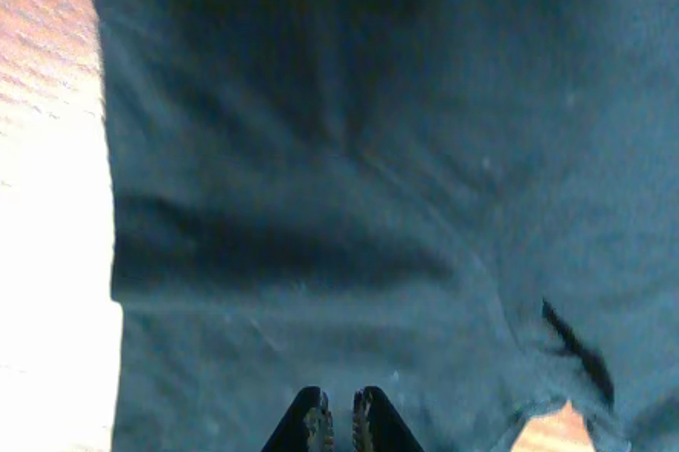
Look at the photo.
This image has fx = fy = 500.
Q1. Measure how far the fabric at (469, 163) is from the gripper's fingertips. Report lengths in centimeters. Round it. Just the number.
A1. 8

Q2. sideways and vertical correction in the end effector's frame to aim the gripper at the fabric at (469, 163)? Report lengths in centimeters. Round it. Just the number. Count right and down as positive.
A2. [4, -3]

